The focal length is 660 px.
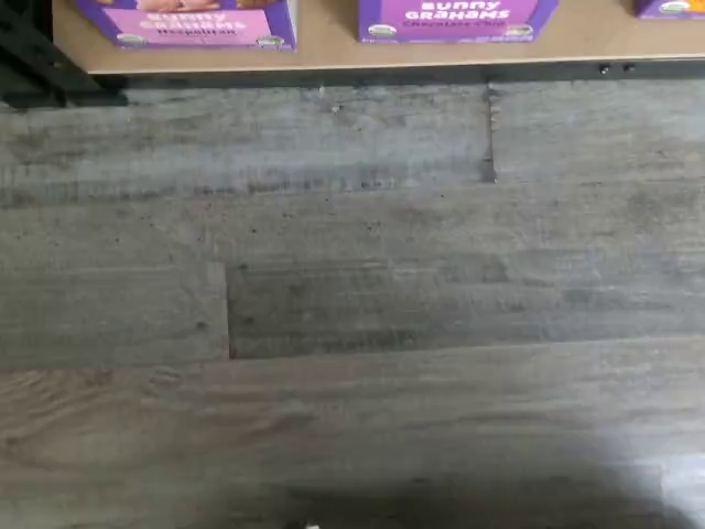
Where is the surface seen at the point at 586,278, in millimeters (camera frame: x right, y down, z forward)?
(196, 1, 581)

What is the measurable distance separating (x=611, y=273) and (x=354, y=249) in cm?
22.6

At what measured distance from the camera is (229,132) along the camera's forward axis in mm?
590

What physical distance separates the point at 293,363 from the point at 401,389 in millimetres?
97

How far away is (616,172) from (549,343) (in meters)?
0.162

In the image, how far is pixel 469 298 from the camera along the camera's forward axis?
0.580 meters

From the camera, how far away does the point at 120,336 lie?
579 mm

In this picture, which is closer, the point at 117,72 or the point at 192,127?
the point at 117,72

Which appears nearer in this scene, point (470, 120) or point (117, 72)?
point (117, 72)

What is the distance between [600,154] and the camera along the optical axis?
588mm

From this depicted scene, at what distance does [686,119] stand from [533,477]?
341mm

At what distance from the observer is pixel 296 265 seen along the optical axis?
58.2 centimetres

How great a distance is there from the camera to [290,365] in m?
0.577

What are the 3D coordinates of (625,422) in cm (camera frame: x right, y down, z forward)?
(22.6, 12.5, 57.4)

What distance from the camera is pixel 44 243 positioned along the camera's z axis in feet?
1.915

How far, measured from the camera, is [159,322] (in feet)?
1.902

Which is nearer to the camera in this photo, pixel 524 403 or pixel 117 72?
pixel 117 72

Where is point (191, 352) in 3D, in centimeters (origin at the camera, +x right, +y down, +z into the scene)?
(-14.9, 6.6, 57.8)

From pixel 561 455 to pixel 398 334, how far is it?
0.567ft

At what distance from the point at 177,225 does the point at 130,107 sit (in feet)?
0.371

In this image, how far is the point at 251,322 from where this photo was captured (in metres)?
0.579
